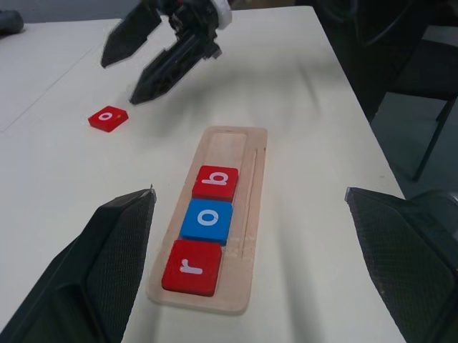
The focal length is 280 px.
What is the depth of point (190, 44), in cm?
23.3
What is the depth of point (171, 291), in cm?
15.7
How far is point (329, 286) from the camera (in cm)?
16.1
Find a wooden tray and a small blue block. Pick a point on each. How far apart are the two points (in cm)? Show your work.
Wooden tray: at (237, 148), depth ~ 24.9 cm
Small blue block: at (207, 218), depth ~ 18.7 cm
Offset in the image plane ~ 5.6 cm
Depth offset = 24.9 - 18.7 = 6.2 cm
Total distance = sqrt(offset in the image plane**2 + depth offset**2) = sqrt(5.6**2 + 6.2**2) = 8.4 cm
